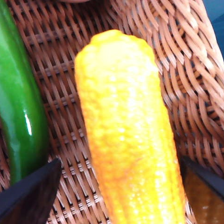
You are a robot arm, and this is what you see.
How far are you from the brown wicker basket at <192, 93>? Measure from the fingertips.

5.5cm

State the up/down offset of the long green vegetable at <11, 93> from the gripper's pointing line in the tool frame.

up: 4.1cm

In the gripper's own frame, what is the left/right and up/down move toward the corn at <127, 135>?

right: 0.2cm / up: 2.7cm

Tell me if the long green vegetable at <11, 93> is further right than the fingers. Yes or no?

no

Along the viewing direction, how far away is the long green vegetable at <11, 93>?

11.2cm

